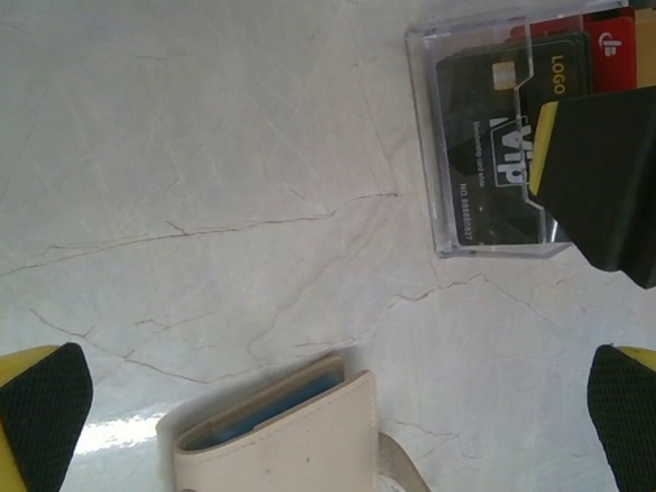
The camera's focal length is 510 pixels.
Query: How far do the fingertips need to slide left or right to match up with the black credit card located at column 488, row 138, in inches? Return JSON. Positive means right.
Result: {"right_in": 2.6}
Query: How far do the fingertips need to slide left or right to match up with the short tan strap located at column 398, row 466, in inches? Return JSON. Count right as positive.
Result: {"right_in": 1.0}
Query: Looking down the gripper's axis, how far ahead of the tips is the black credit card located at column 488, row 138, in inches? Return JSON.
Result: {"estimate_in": 5.3}
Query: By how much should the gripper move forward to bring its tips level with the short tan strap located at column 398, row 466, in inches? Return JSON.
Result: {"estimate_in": 2.8}
